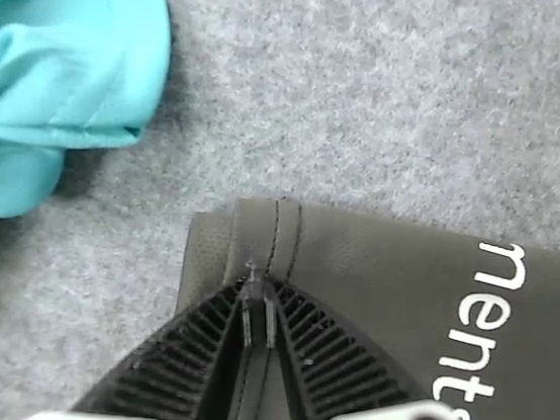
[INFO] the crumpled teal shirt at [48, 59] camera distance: 9.4 centimetres.
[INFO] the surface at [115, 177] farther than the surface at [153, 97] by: 2.4 centimetres.
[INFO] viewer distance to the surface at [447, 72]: 13.5 centimetres.
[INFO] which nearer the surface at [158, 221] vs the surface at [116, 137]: The surface at [116, 137].
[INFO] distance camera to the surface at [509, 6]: 13.5 centimetres.
